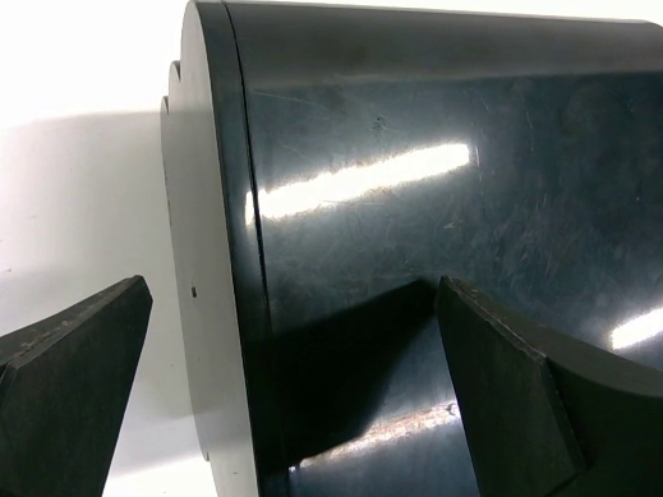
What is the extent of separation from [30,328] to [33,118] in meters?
0.223

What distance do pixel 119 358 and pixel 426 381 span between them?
9.1cm

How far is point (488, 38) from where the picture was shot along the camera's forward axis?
16.8 cm

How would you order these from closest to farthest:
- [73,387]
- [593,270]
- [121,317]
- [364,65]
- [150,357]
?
[73,387]
[121,317]
[364,65]
[593,270]
[150,357]

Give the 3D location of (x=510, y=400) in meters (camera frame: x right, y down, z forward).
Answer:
(0.035, 0.030, 0.101)

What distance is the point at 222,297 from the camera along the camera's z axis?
0.512 feet

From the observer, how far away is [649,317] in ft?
0.627

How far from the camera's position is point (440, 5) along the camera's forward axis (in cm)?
36.5

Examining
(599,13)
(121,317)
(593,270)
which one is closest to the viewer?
(121,317)

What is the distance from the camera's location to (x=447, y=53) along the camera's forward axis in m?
0.161

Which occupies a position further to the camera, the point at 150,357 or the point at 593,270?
the point at 150,357

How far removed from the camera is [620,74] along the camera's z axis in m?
0.182

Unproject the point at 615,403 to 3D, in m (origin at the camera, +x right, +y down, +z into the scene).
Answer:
(0.037, 0.020, 0.067)

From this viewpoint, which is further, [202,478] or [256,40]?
[202,478]

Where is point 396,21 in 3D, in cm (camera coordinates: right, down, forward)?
(2.1, -7.4, 16.0)

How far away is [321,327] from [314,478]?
0.144 ft

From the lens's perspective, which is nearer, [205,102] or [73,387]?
[73,387]

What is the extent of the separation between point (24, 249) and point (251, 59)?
209mm

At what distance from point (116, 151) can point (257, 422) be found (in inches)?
8.36

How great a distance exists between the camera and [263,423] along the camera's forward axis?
0.142 meters

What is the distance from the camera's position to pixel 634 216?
18.6 cm

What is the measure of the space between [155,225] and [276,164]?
0.184 metres

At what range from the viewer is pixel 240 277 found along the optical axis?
139 mm
